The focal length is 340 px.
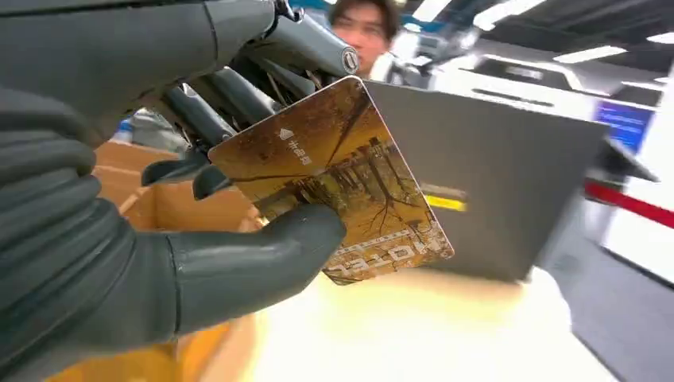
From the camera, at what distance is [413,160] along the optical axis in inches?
15.49

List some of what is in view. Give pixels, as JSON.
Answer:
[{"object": "brown-and-gold card", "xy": [350, 183]}]

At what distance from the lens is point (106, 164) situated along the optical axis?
318 mm

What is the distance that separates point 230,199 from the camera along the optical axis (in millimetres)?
311
